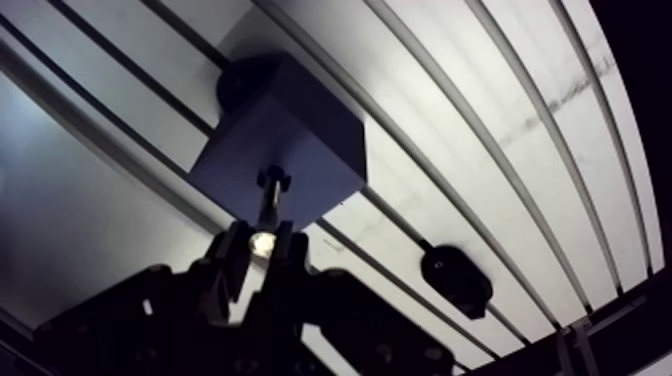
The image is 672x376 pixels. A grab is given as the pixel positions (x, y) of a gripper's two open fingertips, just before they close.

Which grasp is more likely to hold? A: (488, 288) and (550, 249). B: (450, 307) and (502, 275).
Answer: B

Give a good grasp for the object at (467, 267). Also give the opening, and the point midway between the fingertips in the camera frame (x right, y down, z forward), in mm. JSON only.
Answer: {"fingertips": [[426, 292], [491, 266]], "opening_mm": 70, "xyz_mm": [123, 79, 355]}

